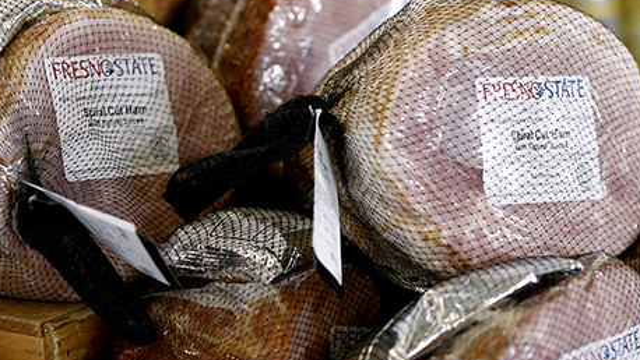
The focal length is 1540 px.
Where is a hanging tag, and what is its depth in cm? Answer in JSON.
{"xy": [326, 211], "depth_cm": 93.1}
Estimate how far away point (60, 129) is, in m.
1.015
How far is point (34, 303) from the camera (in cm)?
105.2
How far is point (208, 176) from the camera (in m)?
0.978
